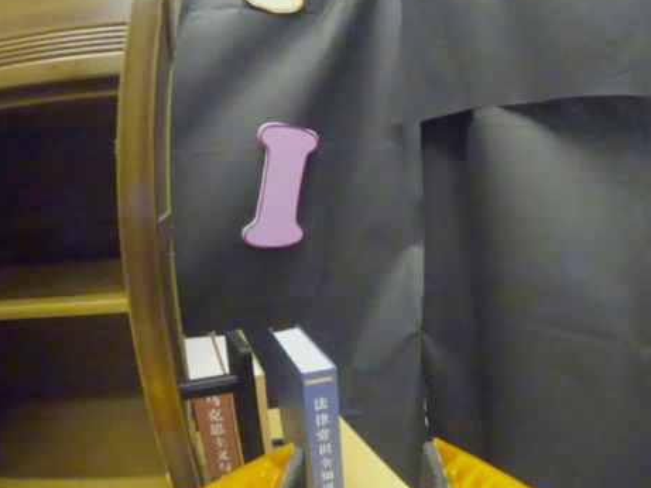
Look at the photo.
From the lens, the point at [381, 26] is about 1.153 meters away.
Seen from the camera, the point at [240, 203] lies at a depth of 1.074 meters.
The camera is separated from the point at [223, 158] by 1.038 meters.
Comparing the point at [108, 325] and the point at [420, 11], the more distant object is the point at [420, 11].
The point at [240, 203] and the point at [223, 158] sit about 0.130 meters from each other.
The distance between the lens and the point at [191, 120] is 0.994 meters.
